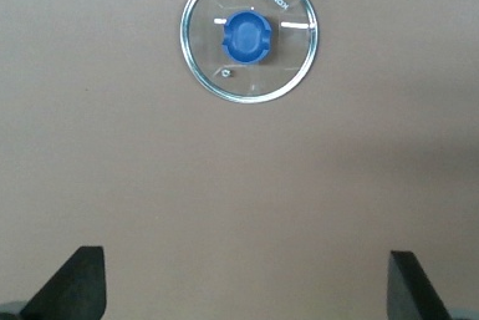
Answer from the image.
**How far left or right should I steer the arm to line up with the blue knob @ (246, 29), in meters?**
0.026 meters left

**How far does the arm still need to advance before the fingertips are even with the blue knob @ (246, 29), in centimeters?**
~40.3 centimeters

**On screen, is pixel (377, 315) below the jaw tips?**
yes

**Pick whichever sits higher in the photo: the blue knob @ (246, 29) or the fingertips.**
the blue knob @ (246, 29)

